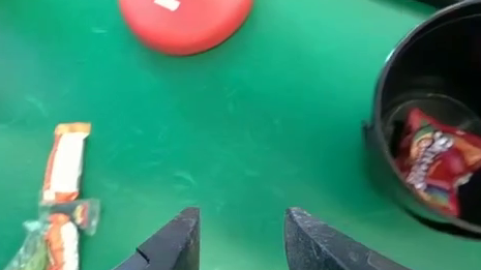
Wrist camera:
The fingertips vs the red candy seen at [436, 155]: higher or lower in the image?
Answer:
Lower.
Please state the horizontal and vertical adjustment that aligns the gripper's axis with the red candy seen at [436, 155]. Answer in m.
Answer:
0.168 m to the right, 0.030 m down.
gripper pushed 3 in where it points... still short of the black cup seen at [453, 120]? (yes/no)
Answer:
Yes.
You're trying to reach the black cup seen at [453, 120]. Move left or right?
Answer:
Right.
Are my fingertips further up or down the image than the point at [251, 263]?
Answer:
Up.
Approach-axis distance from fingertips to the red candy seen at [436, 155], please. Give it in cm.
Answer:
16.8 cm.
